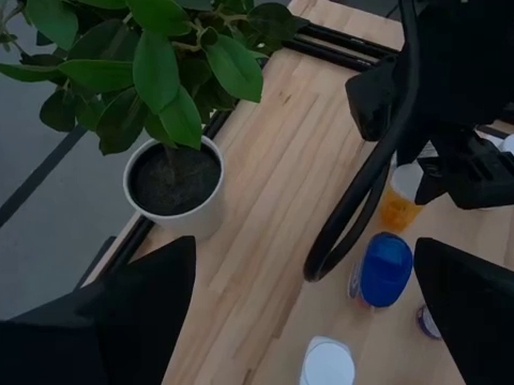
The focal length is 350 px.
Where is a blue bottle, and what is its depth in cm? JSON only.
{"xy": [381, 272], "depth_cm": 29.5}
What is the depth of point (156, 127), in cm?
25.0
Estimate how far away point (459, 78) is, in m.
0.173
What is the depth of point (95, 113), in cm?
24.0
